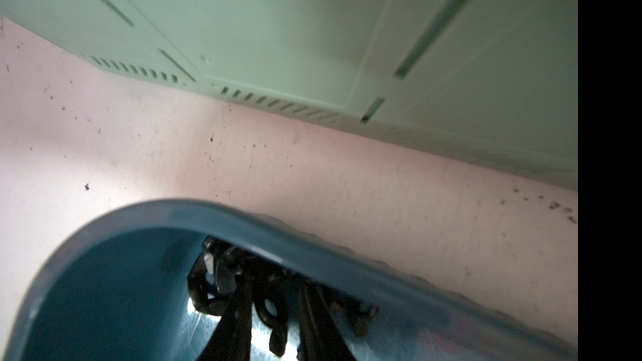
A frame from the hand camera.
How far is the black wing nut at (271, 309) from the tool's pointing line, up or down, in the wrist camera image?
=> down: 14 millimeters
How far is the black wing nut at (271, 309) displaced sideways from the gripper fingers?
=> left: 4 millimeters
